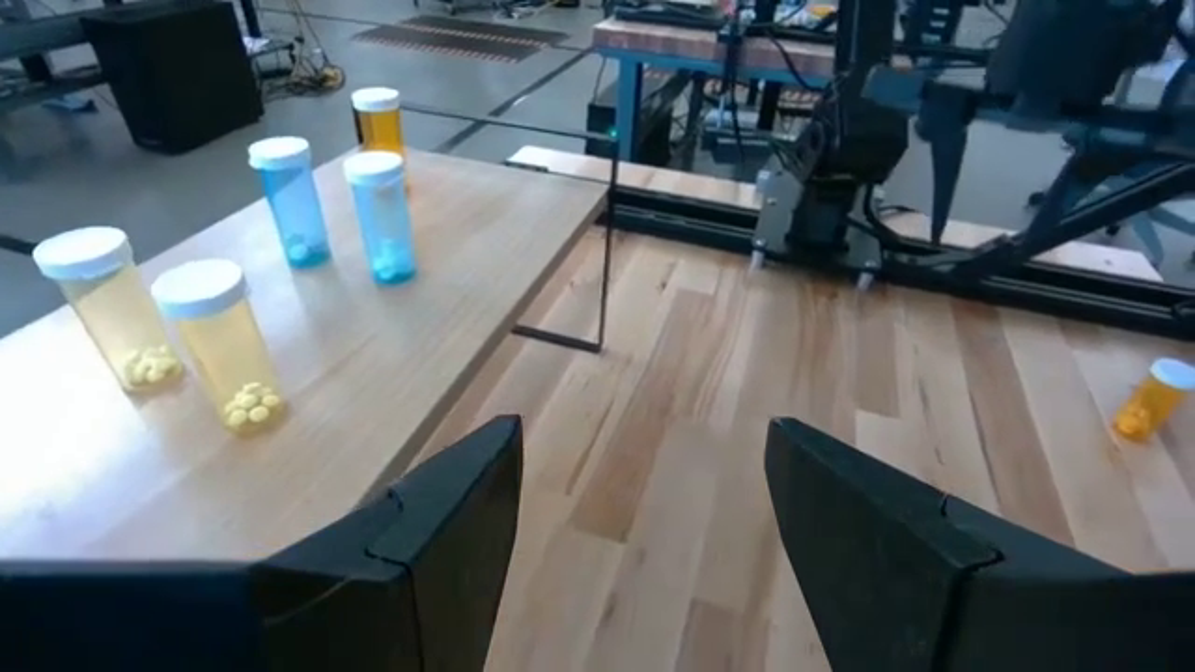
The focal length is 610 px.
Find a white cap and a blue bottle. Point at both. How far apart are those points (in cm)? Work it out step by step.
White cap: at (84, 252), depth ≈ 20.8 cm
Blue bottle: at (281, 155), depth ≈ 28.5 cm
Offset across the image ≈ 6.4 cm
Depth offset = 28.5 - 20.8 = 7.7 cm
Total distance = √(offset across the image² + depth offset²) = √(6.4² + 7.7²) = 10.0 cm
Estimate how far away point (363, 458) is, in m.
0.225
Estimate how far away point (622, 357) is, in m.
0.497
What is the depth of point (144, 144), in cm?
280.3
